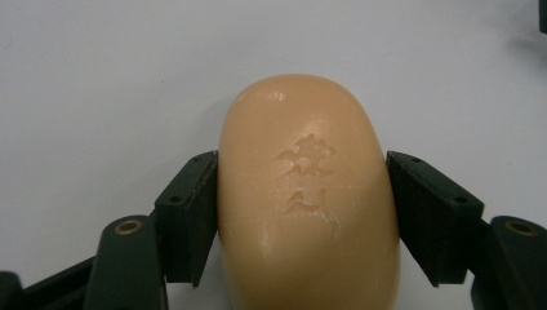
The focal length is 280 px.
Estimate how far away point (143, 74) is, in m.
0.136
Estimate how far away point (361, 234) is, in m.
0.076
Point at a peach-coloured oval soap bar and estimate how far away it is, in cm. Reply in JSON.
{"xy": [308, 231], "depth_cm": 7.4}
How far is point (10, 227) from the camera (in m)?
0.106
